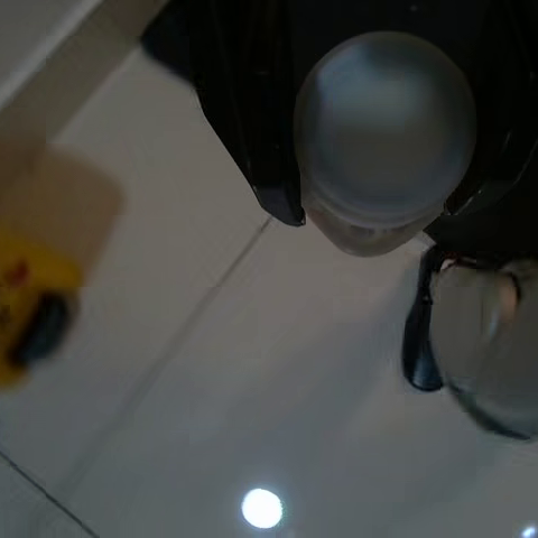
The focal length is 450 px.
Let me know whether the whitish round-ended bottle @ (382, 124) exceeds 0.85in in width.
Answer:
Yes.
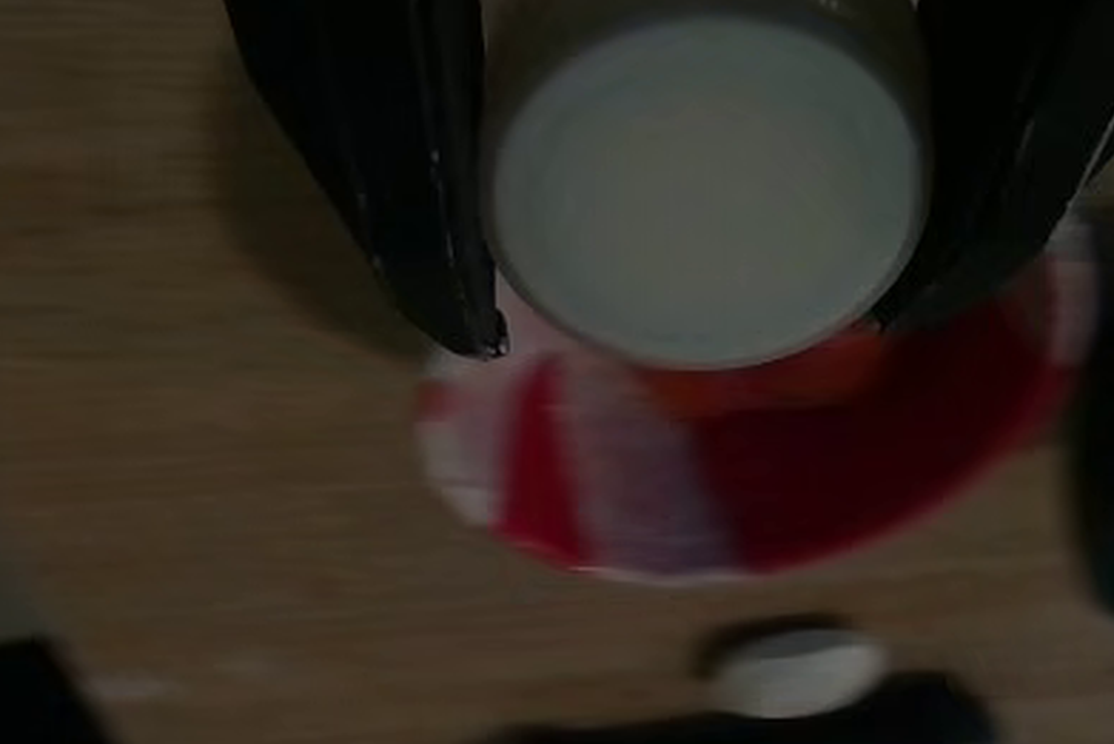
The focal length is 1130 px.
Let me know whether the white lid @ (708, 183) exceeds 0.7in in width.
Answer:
Yes.
